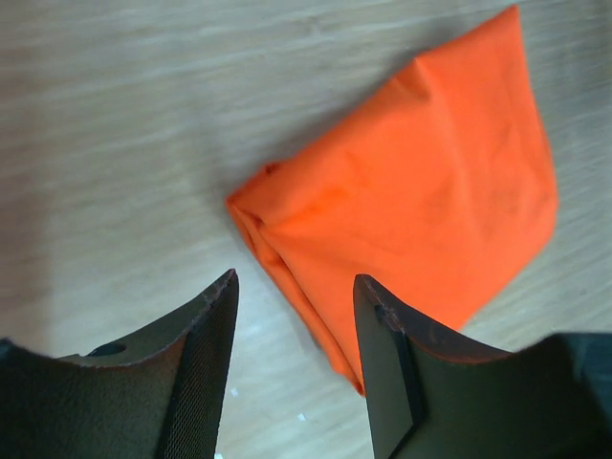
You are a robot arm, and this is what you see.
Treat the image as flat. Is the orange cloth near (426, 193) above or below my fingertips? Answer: Above.
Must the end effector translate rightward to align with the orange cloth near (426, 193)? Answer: Yes.
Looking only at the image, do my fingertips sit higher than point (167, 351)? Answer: Yes.
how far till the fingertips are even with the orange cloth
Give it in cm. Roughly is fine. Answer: About 10 centimeters.
